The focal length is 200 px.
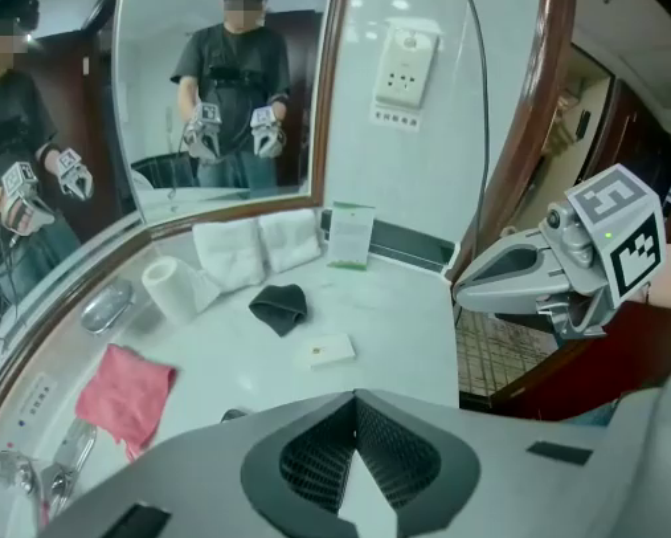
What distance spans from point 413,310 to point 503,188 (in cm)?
31.1

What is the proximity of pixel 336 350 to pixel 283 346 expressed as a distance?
0.287 ft

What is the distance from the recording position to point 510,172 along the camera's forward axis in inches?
11.34

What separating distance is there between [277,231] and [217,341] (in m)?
0.24

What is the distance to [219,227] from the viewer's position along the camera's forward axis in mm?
342

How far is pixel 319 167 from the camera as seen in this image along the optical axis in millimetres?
430

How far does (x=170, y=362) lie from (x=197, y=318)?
9.2cm

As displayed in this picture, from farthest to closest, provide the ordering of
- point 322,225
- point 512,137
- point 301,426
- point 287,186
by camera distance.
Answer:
point 322,225 → point 287,186 → point 512,137 → point 301,426

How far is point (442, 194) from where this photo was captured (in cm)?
38.0

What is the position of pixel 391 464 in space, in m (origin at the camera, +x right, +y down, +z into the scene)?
(0.024, 0.088, 0.064)

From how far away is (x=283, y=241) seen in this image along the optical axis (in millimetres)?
439

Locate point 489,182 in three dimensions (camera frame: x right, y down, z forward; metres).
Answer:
(0.306, -0.184, 0.327)

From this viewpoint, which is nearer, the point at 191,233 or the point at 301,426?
the point at 301,426

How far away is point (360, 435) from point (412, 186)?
0.44 m

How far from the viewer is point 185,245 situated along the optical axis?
0.36m

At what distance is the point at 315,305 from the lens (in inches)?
14.71

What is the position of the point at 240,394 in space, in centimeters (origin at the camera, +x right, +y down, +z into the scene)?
(-13.5, 16.9, 23.3)

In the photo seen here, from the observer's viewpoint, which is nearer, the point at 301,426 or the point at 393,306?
the point at 301,426

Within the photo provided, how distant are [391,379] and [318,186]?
42.7 cm

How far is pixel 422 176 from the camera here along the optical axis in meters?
0.38

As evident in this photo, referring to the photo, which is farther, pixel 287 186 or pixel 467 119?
pixel 287 186

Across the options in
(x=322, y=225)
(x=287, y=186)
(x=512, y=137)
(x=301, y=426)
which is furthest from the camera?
(x=322, y=225)

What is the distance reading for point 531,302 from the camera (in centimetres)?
12.1
